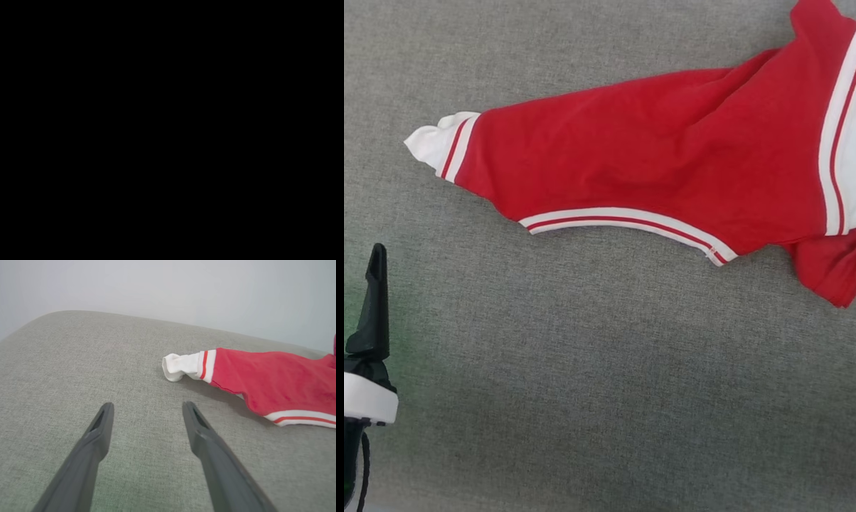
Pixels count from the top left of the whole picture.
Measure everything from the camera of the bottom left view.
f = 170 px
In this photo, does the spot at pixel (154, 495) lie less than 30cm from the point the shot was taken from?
Yes.

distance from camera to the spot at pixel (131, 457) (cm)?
14.5cm.

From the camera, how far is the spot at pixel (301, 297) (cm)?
45.2cm.

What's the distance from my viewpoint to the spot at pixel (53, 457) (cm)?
13.2cm.

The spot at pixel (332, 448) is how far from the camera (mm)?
181mm.

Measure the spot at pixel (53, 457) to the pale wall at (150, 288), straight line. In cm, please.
46.4cm.

